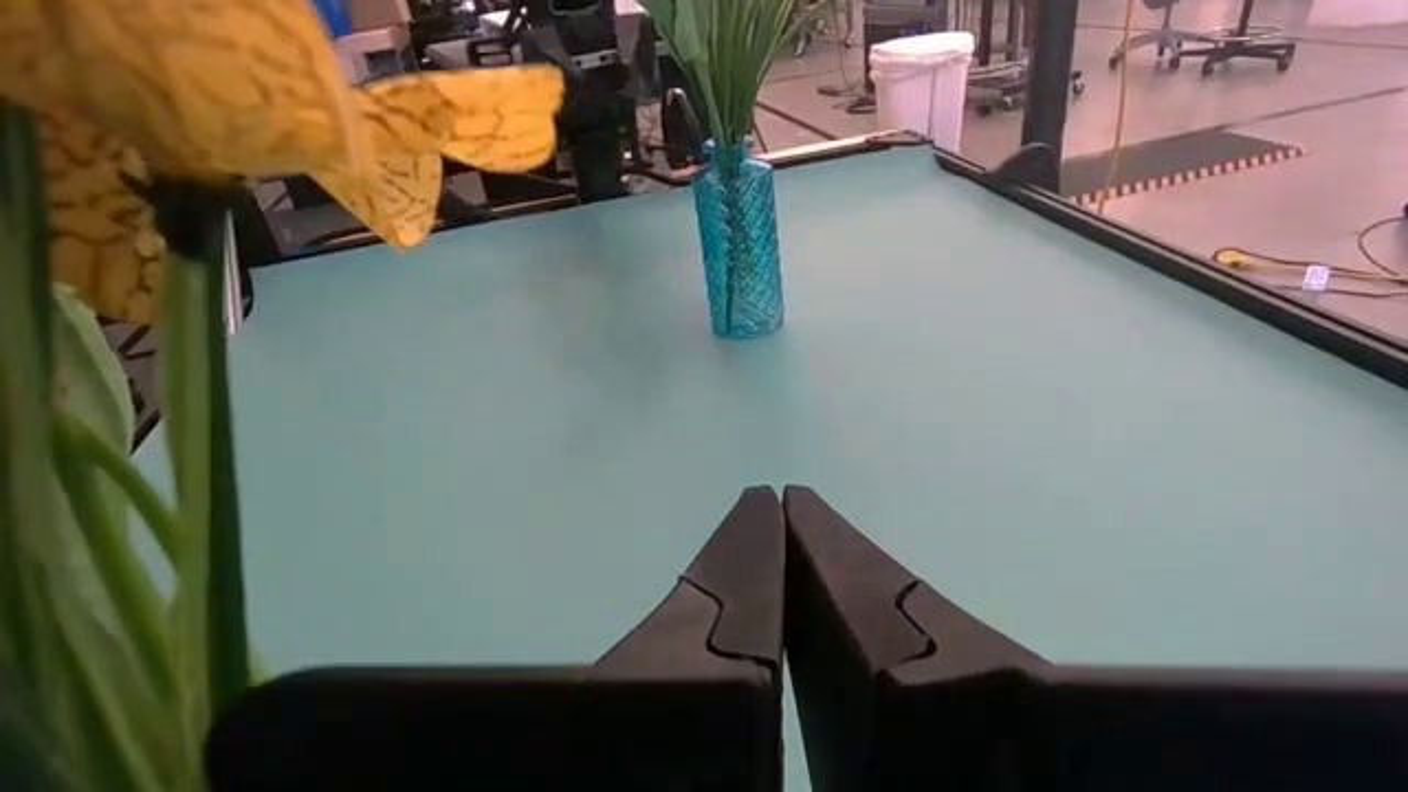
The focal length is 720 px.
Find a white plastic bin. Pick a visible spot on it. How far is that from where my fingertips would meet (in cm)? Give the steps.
Where the fingertips would meet: pixel (786, 521), depth ~ 10.9 cm
White plastic bin: pixel (920, 82), depth ~ 313.6 cm
Ahead = object depth - fingertip depth = 313.6 - 10.9 = 302.7 cm
Right of the fingertips ~ 88.8 cm
Down from the fingertips ~ -141.6 cm
Straight-line distance = sqrt(ahead**2 + right**2 + down**2) = sqrt(302.7**2 + 88.8**2 + (-141.6)**2) = 345.8 cm
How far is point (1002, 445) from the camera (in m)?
0.380
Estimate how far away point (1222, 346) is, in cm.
42.9
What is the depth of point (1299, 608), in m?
0.272
